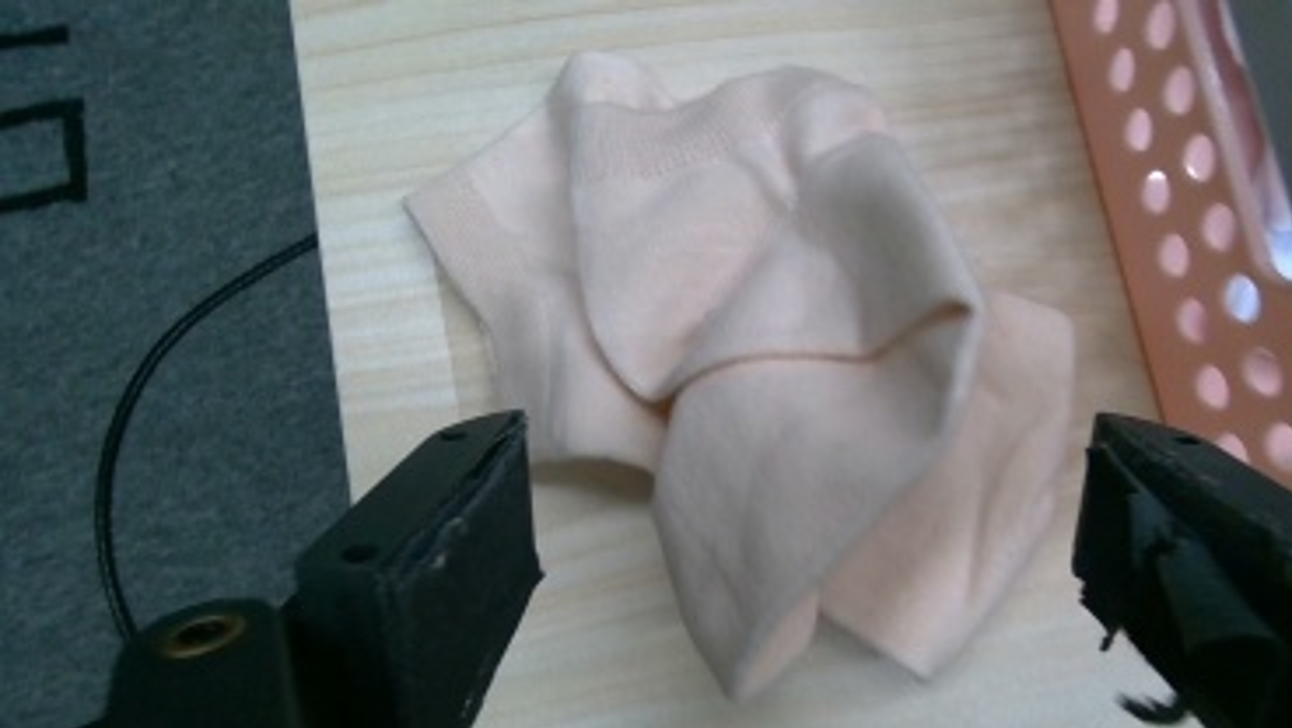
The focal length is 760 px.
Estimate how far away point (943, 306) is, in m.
0.123
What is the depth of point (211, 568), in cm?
76.9
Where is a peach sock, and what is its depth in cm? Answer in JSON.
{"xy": [772, 369], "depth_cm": 14.0}
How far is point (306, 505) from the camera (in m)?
0.784
